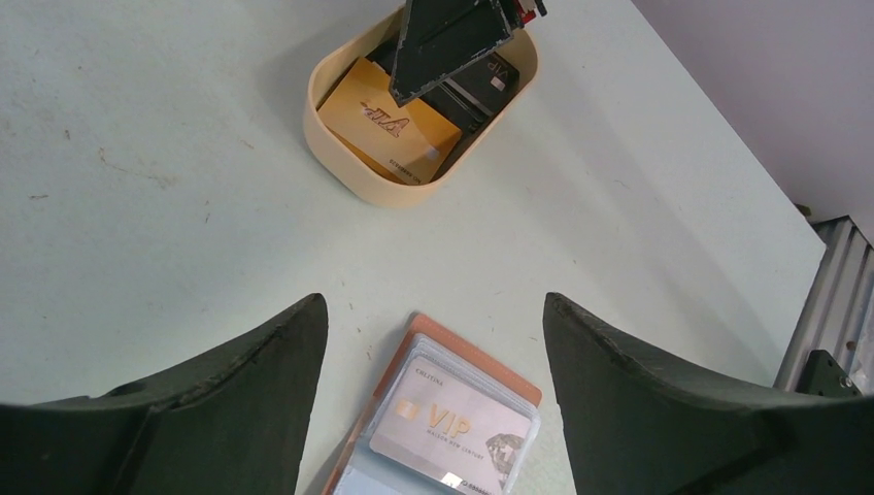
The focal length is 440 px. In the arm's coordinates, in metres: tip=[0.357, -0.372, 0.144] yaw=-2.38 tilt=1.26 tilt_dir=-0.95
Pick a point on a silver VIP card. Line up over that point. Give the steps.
Silver VIP card: pixel (447, 430)
Spot straight below the gripper: (349, 348)
Error right in the picture ≈ 0.056 m
Error up in the picture ≈ -0.047 m
Picture right, in the arm's axes = (cos(yaw), sin(yaw)) = (cos(-2.38), sin(-2.38)) = (-0.724, -0.690)
Picture up, in the arm's axes = (-sin(yaw), cos(yaw)) = (0.690, -0.724)
Move = error right × picture right + error up × picture up = 0.056 × (-0.724, -0.690) + (-0.047) × (0.690, -0.724) = (-0.073, -0.005) m
New position = tip + move = (0.357, -0.372) + (-0.073, -0.005) = (0.284, -0.377) m
Length of the move = √((-0.073)² + (-0.005)²) = 0.073 m
Lined up before the move (within 0.02 m)? 0.073 ≥ 0.02, so no
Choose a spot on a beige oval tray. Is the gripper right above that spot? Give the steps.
Beige oval tray: pixel (383, 193)
Spot straight below the gripper: (349, 348)
Error right in the picture ≈ 0.009 m
Error up in the picture ≈ 0.089 m
Picture right, in the arm's axes = (cos(yaw), sin(yaw)) = (cos(-2.38), sin(-2.38)) = (-0.724, -0.690)
Picture up, in the arm's axes = (-sin(yaw), cos(yaw)) = (0.690, -0.724)
Move = error right × picture right + error up × picture up = 0.009 × (-0.724, -0.690) + 0.089 × (0.690, -0.724) = (0.055, -0.071) m
New position = tip + move = (0.357, -0.372) + (0.055, -0.071) = (0.412, -0.443) m
Length of the move = √(0.055² + (-0.071)²) = 0.090 m
Lined up (within 0.02 m)? 0.090 ≥ 0.02, so no
